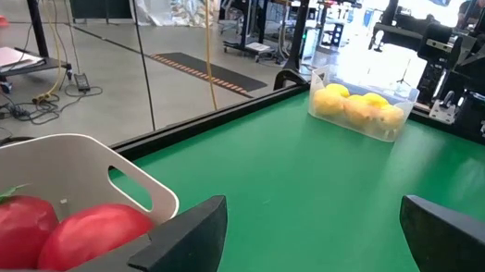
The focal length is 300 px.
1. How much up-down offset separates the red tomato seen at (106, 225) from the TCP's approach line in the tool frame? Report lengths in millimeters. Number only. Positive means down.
+44
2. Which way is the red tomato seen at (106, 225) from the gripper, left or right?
left
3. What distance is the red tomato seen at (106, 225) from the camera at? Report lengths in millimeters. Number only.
184
